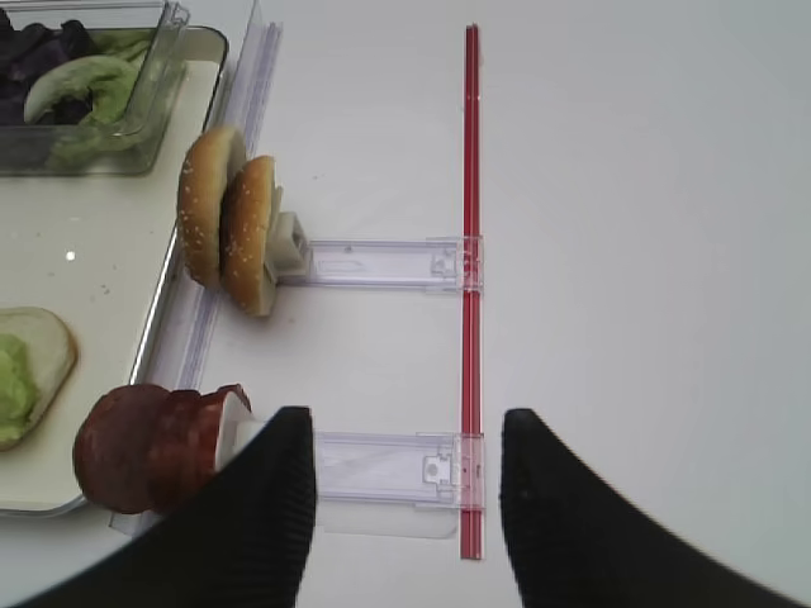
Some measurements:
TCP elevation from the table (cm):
21.4
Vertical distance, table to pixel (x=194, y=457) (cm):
5.8
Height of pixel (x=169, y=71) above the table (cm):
2.3
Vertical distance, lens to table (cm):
33.3
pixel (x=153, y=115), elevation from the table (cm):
2.2
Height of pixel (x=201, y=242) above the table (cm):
7.5
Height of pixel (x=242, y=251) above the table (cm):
7.1
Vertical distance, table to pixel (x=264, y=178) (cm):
8.0
